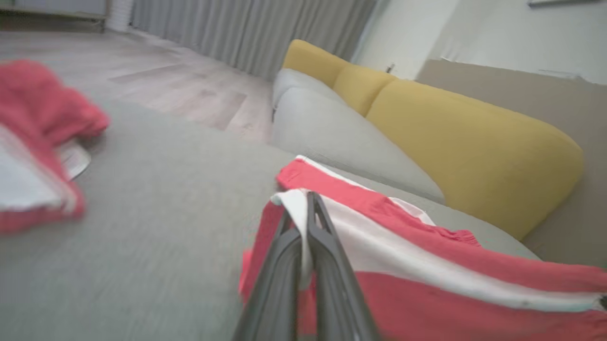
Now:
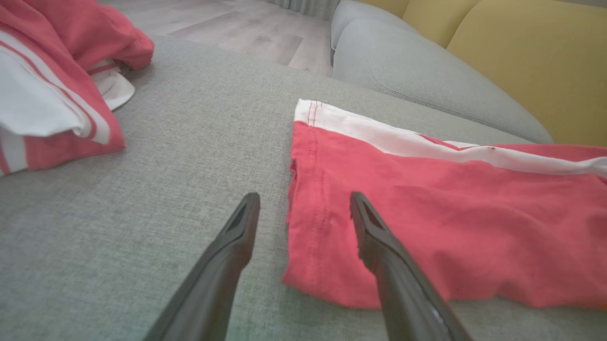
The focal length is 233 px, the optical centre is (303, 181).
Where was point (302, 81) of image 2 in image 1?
[240, 151]
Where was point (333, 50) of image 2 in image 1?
[274, 109]
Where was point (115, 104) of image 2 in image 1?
[74, 173]
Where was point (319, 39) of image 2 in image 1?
[262, 98]
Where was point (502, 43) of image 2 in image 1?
[404, 117]
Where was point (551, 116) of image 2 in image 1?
[440, 174]
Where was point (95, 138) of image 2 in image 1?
[65, 208]
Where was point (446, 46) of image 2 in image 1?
[365, 115]
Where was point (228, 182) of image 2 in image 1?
[174, 241]
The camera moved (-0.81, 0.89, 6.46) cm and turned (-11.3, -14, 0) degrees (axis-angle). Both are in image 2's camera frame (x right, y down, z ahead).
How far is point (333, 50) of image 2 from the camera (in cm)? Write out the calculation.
Match in image 1: (274, 109)
Lens distortion: small
Without the rotation = (274, 109) rotated by (11.3, 14, 0) degrees = (331, 55)
Parallax in y = 55 − 50 = 5 px, too small to triangulate
Depth by eye ≈ 153.6 cm
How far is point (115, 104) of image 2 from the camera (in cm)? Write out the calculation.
Match in image 1: (74, 173)
Lens distortion: too large to triangulate
Depth by eye ≈ 17.1 cm
